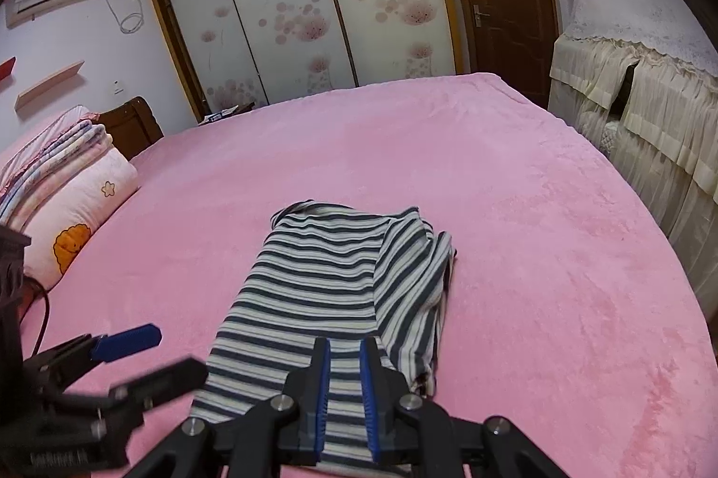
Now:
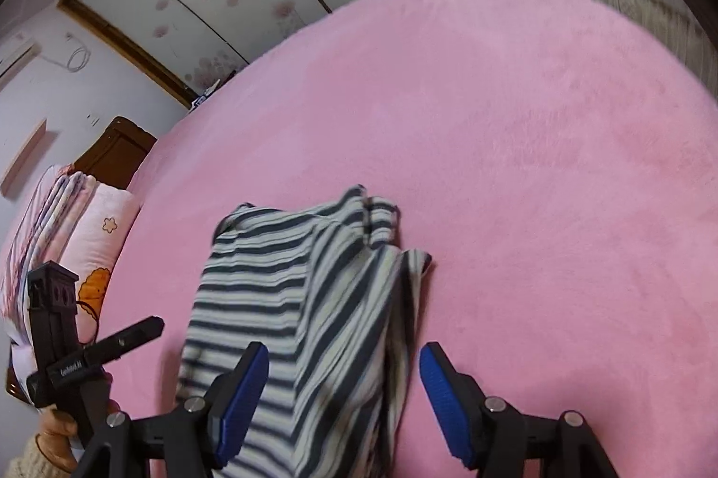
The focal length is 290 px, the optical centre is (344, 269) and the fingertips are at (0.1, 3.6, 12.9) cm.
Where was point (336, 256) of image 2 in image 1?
[410, 235]
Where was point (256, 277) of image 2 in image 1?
[328, 246]
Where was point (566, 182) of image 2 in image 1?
[533, 233]
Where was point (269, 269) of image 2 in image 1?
[340, 243]
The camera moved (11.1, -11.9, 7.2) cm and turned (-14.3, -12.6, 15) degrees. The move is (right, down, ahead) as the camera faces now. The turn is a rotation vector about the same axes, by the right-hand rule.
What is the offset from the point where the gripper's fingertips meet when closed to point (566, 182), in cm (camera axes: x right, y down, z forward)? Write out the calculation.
Match in image 1: (533, 233)
Lens distortion: too large to triangulate
Estimated depth ≈ 14.7 cm
Right of the camera ≈ 15.0 cm
Down from the camera ≈ -5.8 cm
From the fingertips = (right, down, depth) - fingertips = (15.0, -5.8, 14.7) - (0.1, 3.6, 12.9) = (14.9, -9.4, 1.8) cm
Between the fingers? no
